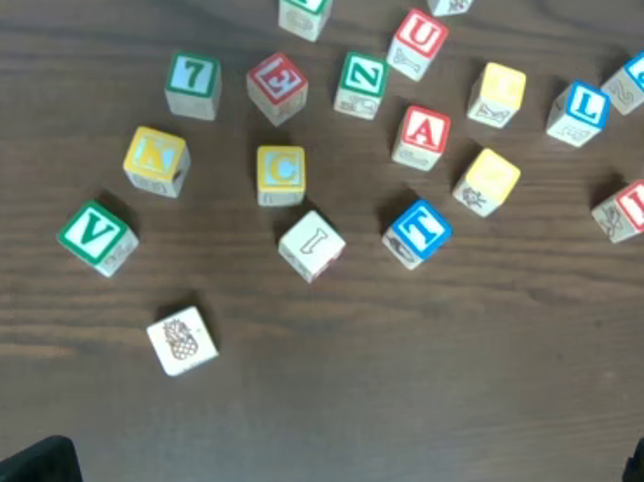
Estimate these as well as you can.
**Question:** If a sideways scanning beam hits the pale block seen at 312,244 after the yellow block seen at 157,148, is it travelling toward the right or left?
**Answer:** right

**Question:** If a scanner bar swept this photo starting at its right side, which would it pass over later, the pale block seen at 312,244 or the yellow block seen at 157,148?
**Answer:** the yellow block

